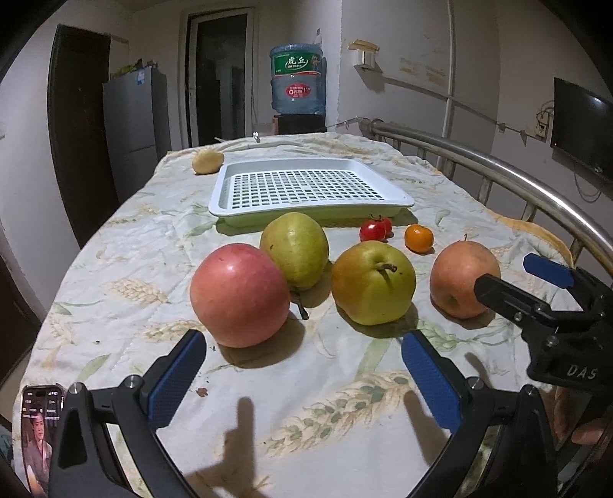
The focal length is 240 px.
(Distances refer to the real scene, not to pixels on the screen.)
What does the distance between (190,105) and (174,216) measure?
2.611m

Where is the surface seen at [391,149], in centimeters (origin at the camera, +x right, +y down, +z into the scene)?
(28.8, -37.1, 66.2)

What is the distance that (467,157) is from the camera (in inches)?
17.85

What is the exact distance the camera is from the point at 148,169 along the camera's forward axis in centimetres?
162.3

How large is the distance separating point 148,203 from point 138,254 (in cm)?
18.9

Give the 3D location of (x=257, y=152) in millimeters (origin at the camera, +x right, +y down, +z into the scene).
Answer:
(-141, -344, 666)

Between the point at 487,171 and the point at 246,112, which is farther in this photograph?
the point at 246,112

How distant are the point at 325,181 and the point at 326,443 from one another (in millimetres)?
439

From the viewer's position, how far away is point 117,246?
26.3cm

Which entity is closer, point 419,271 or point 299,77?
point 419,271

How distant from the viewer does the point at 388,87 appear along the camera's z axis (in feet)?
2.689

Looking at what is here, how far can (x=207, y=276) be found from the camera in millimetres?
139

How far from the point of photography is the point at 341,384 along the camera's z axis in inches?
5.74

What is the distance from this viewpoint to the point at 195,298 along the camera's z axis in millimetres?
138

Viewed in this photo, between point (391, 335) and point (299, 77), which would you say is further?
point (299, 77)

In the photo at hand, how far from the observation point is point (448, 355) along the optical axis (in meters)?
0.155

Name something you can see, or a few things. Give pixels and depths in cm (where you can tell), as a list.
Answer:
- fridge [134, 114]: 127.8 cm
- white slotted tray [310, 208]
- pink apple [240, 295]: 13.4 cm
- water jug [295, 78]
- small orange [418, 238]: 27.5 cm
- paler apple [462, 279]: 16.4 cm

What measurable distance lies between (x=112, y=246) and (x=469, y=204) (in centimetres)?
69.2
